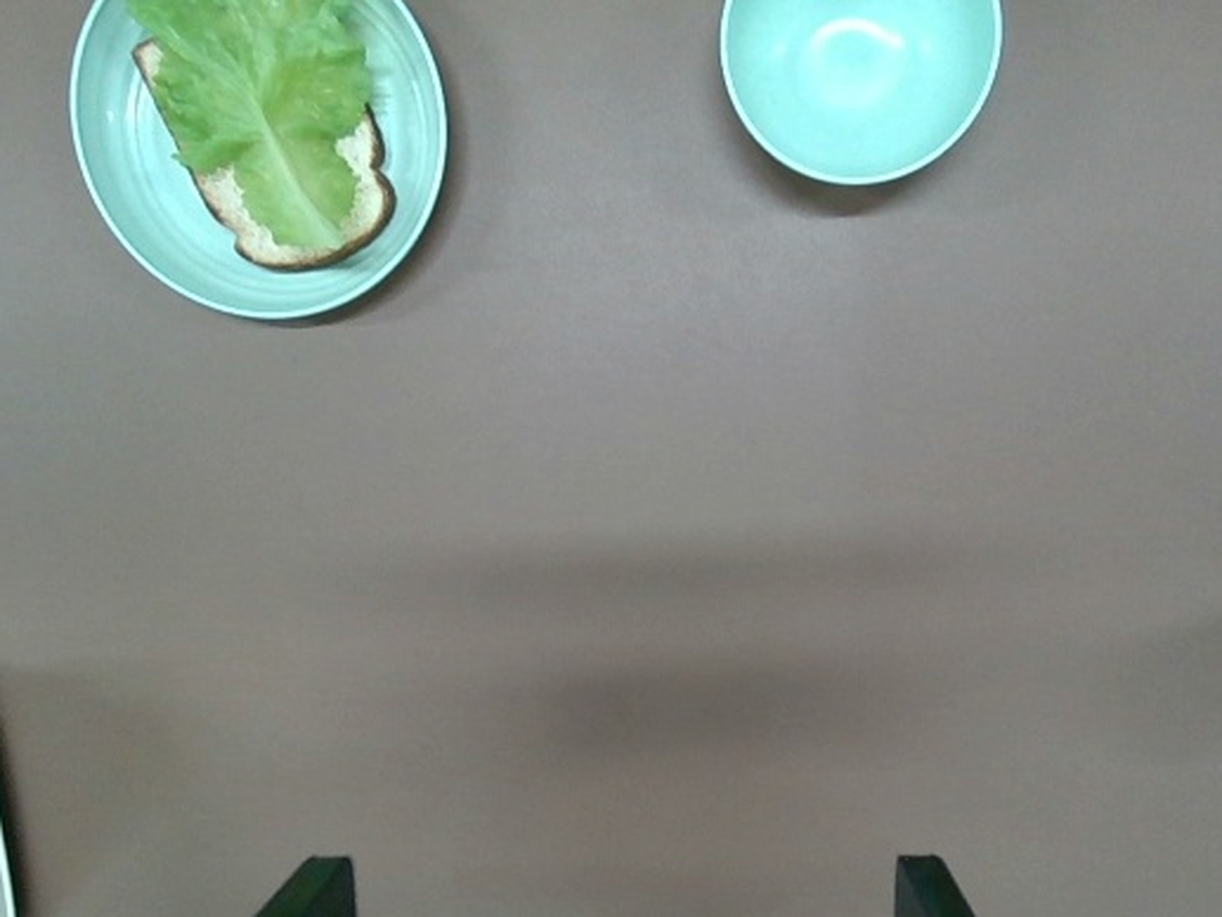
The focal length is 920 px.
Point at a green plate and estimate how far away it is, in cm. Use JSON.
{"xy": [145, 194], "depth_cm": 49.7}
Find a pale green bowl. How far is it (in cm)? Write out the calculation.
Location: (859, 57)
Opposite edges: (724, 68), (996, 68)
Apparent size = 996 - 724 = 272 px
Actual size ≈ 13.2 cm
Distance = focal length · actual size / apparent size = 920 · 13.2 / 272 = 44.6 cm
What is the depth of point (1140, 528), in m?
0.532
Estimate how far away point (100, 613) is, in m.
0.556
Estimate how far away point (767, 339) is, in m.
0.517
